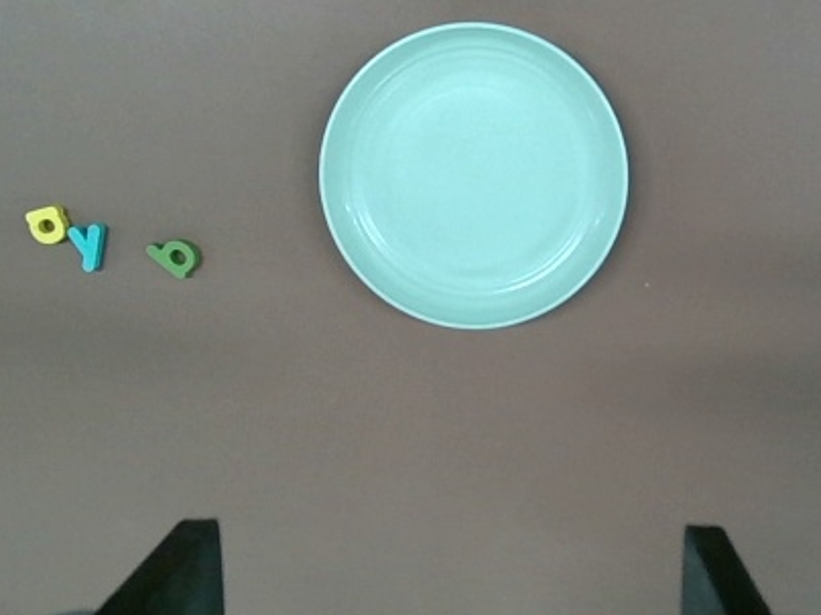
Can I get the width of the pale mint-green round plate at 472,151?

Roughly 19.7 cm.

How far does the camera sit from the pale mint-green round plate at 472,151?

Roughly 52.0 cm.

